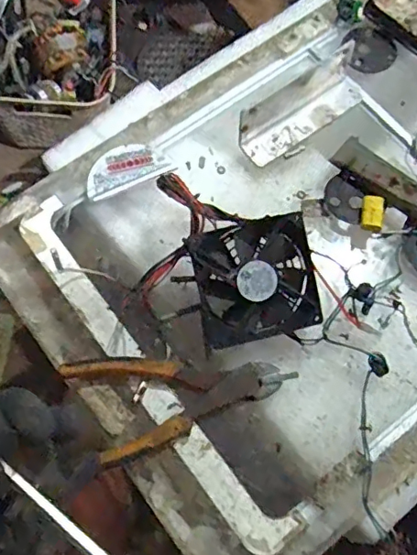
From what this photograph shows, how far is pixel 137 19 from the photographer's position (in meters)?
0.96

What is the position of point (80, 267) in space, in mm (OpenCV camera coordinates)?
(-113, -8, 477)

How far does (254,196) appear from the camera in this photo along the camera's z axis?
1.657ft

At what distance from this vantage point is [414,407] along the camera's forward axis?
1.412 ft

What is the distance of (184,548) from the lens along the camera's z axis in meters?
0.40

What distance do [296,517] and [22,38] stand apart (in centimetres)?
74.1

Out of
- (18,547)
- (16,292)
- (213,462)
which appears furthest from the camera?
(16,292)

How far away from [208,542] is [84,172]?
0.34 metres

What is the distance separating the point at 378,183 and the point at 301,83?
0.394 ft

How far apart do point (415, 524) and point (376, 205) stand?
0.45 meters

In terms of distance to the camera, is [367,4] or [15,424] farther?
[367,4]

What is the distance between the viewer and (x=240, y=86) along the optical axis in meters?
0.55

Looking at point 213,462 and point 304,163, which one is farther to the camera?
point 304,163

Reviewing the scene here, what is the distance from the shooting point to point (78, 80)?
2.584 feet

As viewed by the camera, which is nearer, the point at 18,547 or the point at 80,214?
the point at 18,547

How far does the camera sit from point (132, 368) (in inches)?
16.76

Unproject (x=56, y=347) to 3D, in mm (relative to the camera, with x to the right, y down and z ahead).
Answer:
(-129, 60, 457)

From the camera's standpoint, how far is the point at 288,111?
52.8 cm

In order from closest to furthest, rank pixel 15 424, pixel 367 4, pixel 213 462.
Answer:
pixel 15 424, pixel 213 462, pixel 367 4

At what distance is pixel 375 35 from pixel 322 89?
0.09 meters

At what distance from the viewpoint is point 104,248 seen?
0.49 meters

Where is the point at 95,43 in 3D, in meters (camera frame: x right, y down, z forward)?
(-0.171, -0.355, 0.828)

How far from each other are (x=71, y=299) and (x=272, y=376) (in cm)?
18.6
